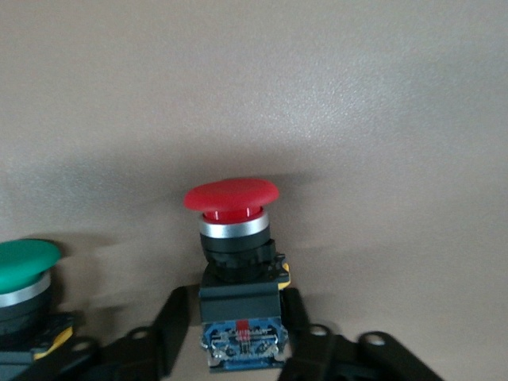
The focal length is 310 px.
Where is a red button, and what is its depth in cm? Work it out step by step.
Location: (232, 198)
Endpoints: (184, 205), (277, 197)
Size in pixels = √((277 − 184)² + (205 − 197)²) = 93 px
Physical size ≈ 3.8 cm
Depth = focal length × physical size / size in pixels = 310 × 3.8 / 93 = 12.7 cm
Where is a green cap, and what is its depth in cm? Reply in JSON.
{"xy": [23, 261], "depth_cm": 13.1}
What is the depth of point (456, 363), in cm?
15.9
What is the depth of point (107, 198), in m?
0.147
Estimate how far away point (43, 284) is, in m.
0.137
